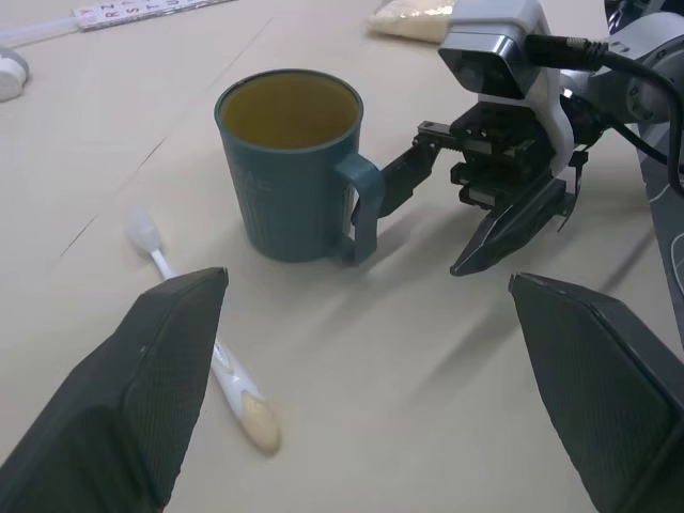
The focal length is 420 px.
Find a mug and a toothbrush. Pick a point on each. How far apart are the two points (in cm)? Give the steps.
Mug: at (297, 154), depth ≈ 21.0 cm
Toothbrush: at (252, 412), depth ≈ 21.2 cm
Offset across the image ≈ 13.2 cm
Depth offset = 21.2 − 21.0 = 0.2 cm
Distance = √(offset across the image² + depth offset²) = √(13.2² + 0.2²) = 13.2 cm
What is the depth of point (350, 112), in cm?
23.5
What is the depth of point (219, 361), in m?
0.230
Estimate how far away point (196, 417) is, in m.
0.081
